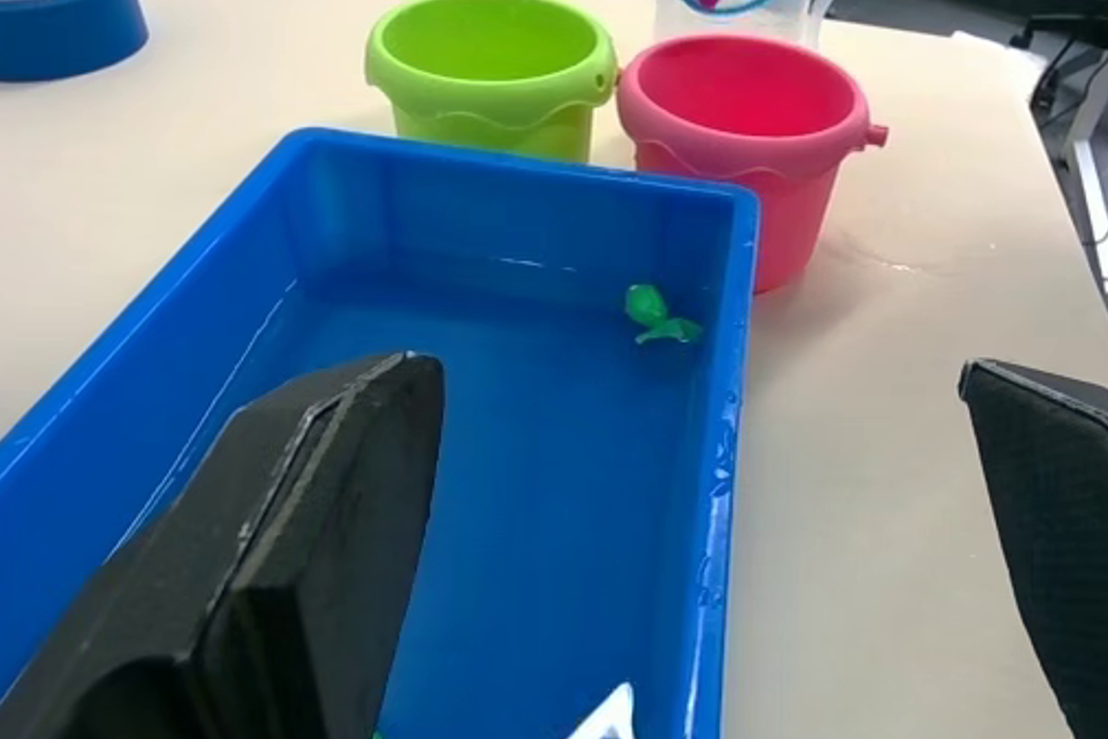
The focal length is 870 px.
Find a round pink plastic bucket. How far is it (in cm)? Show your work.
Location: (764, 117)
Endpoints: (666, 41), (826, 207)
Size in pixels = √((826 − 666)² + (207 − 41)²) = 231 px
Actual size ≈ 11.9 cm
Depth = focal length × actual size / size in pixels = 870 × 11.9 / 231 = 44.8 cm
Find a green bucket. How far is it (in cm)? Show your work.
Location: (516, 101)
Endpoints: (366, 51), (612, 87)
Size in pixels = √((612 − 366)² + (87 − 51)²) = 249 px
Actual size ≈ 11.7 cm
Depth = focal length × actual size / size in pixels = 870 × 11.7 / 249 = 40.9 cm
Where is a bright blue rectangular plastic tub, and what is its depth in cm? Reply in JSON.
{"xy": [341, 207], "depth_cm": 37.9}
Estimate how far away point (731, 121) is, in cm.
47.0
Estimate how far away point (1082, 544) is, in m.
0.07
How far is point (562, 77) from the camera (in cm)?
40.3
